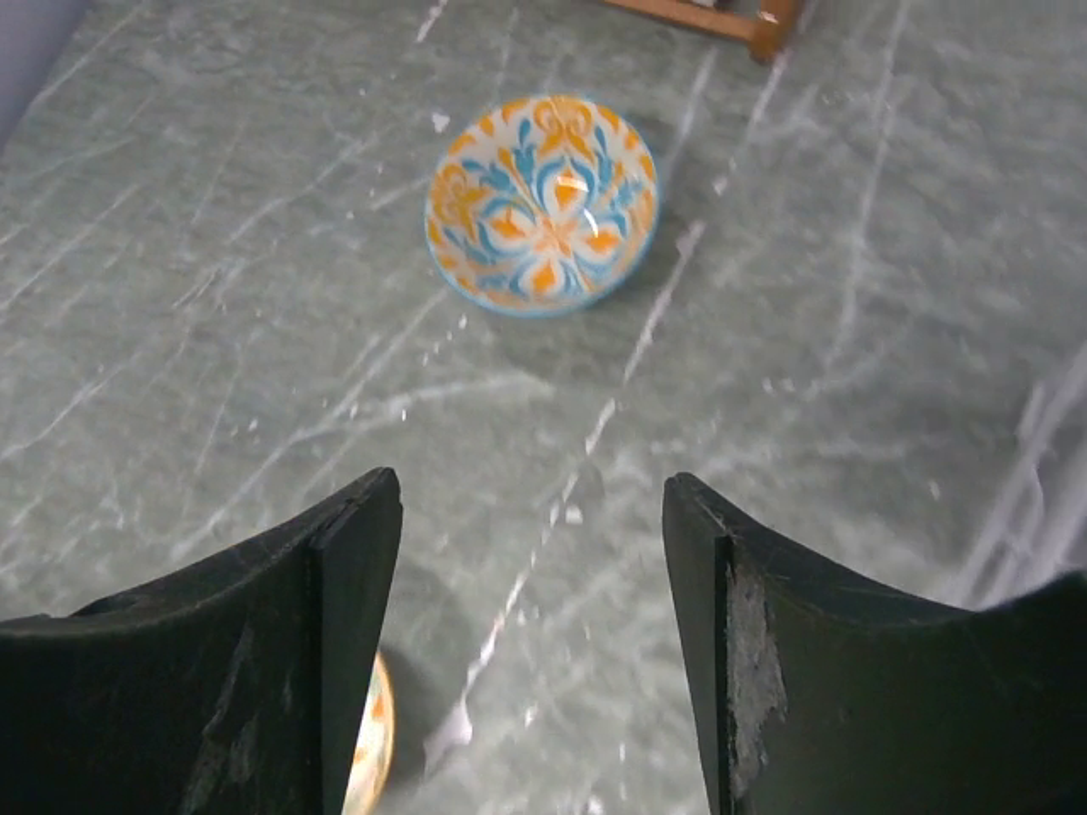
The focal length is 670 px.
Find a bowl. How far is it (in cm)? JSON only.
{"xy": [546, 196], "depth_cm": 38.3}
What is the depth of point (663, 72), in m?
0.40
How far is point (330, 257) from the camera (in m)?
0.42
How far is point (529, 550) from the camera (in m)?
0.36
